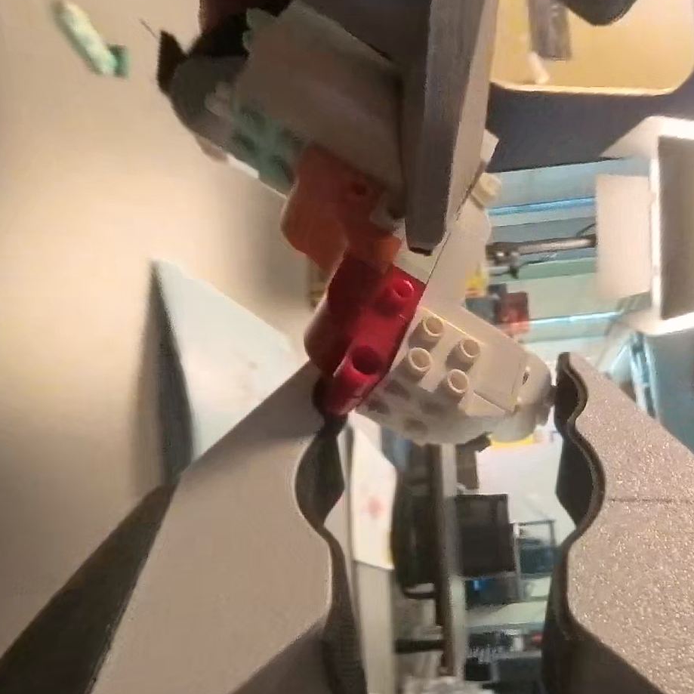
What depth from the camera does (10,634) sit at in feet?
0.574

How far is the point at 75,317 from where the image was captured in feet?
0.744

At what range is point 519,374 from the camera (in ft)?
0.391

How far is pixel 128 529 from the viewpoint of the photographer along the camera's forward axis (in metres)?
0.090

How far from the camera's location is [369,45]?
0.402ft

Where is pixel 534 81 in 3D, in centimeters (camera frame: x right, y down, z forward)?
(17.7, -23.5, 55.9)

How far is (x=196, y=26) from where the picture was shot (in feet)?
1.189

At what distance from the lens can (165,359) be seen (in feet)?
0.915

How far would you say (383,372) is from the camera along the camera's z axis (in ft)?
0.367

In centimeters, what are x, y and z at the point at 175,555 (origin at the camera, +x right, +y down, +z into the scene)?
(-2.2, 2.9, 8.4)

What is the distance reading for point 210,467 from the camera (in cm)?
10.1

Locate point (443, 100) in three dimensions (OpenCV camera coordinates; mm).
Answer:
(19, -42, 112)
